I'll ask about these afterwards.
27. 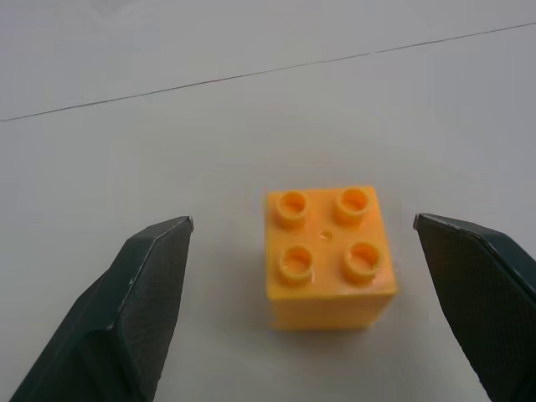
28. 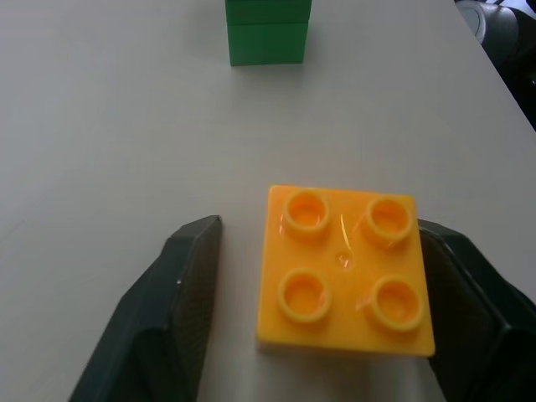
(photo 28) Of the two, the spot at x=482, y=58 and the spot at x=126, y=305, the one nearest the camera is the spot at x=126, y=305.
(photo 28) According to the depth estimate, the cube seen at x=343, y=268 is 74 millimeters from the camera.
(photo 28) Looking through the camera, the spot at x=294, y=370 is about 83 millimeters away.
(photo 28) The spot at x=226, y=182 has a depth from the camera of 112 millimeters.
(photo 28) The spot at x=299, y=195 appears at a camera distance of 76 millimeters.
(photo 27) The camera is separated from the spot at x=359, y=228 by 87 millimeters.
